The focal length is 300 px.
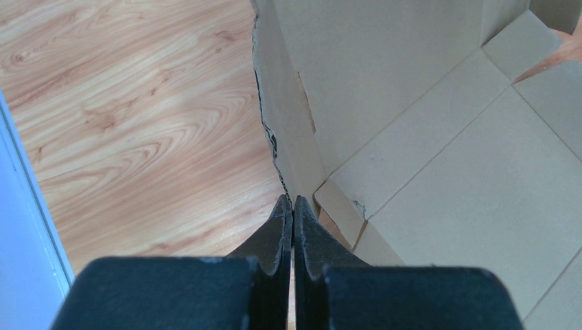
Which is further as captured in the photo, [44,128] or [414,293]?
[44,128]

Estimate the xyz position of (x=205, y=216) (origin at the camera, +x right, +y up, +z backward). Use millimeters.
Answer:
(-109, -59, -355)

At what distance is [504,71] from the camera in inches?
13.57

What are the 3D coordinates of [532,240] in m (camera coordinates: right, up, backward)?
(0.258, -0.079, -0.320)

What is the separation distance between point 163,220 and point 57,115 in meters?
0.191

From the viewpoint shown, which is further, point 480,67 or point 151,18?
point 151,18

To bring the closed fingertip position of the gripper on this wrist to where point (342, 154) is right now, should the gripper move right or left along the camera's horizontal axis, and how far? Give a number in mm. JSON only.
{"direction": "right", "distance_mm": 50}

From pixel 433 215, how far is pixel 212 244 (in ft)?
0.832

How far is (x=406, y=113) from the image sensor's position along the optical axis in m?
0.332

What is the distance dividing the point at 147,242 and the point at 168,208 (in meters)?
0.047

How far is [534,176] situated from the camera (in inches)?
13.06

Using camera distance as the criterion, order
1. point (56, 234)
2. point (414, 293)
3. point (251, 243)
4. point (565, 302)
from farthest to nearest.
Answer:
point (56, 234)
point (565, 302)
point (251, 243)
point (414, 293)

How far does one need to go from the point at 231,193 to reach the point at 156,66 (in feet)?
0.612

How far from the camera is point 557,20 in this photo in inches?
12.62

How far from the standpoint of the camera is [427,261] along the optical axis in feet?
1.024

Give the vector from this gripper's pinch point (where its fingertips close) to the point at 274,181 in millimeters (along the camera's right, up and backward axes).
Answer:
(-24, 2, -207)

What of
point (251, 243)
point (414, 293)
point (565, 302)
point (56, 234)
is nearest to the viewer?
point (414, 293)

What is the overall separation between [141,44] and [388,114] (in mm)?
316

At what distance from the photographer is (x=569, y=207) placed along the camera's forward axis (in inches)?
12.93

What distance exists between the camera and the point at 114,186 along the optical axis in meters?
0.361

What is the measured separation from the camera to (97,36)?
375mm

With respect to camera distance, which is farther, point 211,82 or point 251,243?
point 211,82

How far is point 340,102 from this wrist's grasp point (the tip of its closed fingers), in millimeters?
149

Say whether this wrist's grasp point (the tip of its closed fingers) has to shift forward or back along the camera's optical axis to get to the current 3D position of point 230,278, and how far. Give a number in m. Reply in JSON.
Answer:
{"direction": "back", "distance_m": 0.117}

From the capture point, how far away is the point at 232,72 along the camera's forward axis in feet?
1.203

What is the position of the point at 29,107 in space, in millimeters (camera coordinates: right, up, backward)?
(-337, 76, -371)

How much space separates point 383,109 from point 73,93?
0.379 metres
